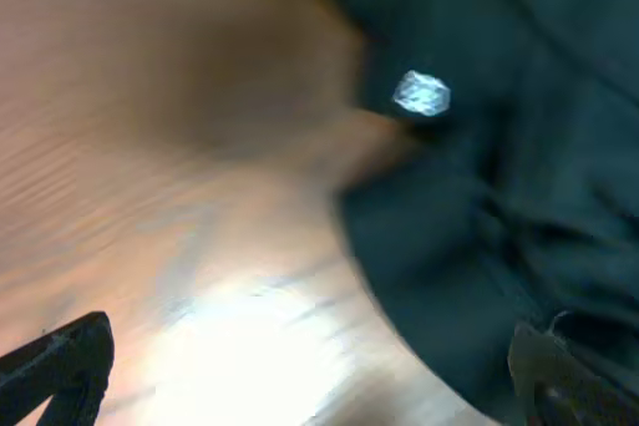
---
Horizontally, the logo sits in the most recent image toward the right.
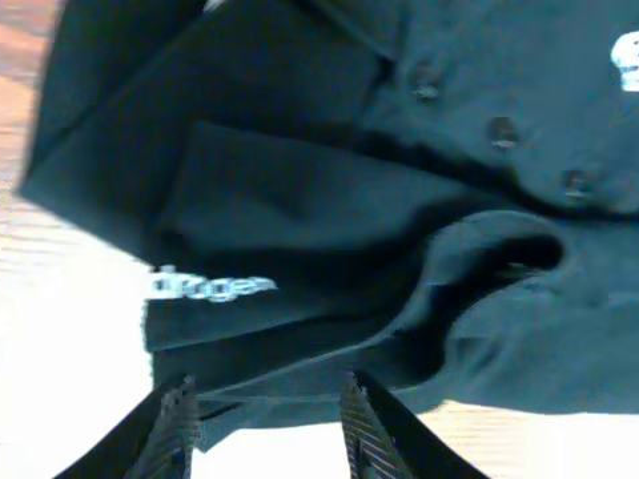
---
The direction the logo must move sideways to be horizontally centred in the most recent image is right.
